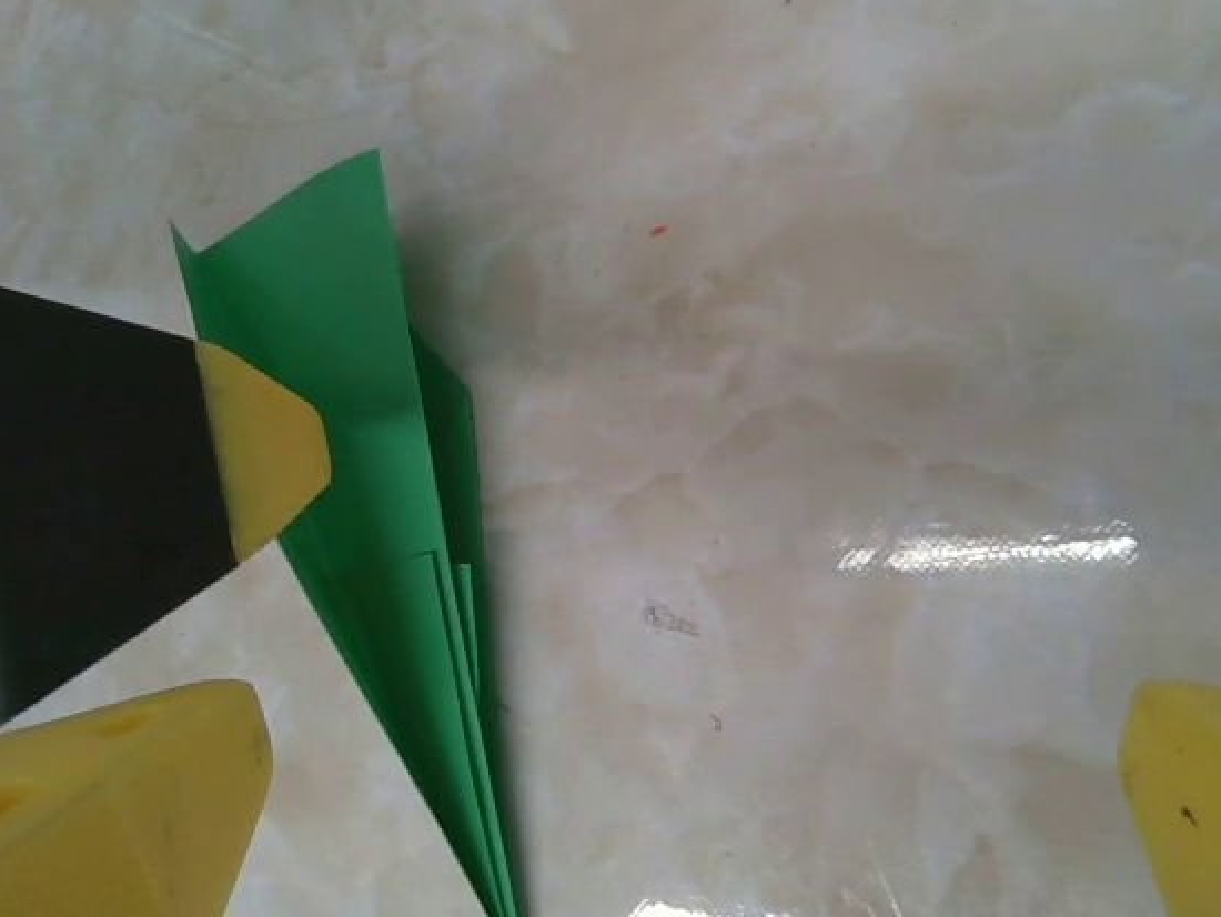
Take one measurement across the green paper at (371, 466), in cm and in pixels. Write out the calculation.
True size ≈ 14.8 cm
Opposite edges: (273, 207), (497, 796)
Apparent size = √((497 - 273)² + (796 - 207)²) = 630 px
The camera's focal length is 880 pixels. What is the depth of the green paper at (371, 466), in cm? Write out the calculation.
Distance = focal length × true size / apparent size = 880 × 14.8 / 630 = 20.7 cm
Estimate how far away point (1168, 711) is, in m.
0.085
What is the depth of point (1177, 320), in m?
0.145
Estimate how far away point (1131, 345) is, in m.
0.147
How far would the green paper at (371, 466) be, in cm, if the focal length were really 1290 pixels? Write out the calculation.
Distance = focal length × true size / apparent size = 1290 × 14.8 / 630 = 30.3 cm
